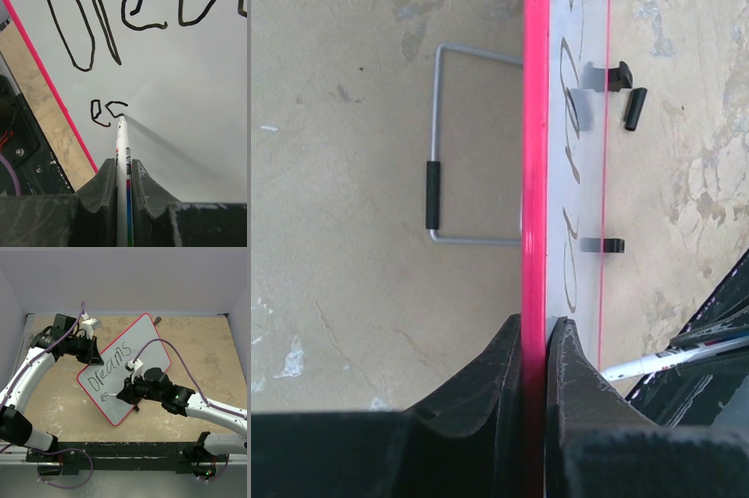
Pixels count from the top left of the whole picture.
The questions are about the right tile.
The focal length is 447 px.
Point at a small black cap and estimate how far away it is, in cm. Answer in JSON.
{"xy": [633, 109], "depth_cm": 42.7}
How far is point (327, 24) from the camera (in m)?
0.304
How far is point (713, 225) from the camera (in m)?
0.500
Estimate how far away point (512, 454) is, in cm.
8.2
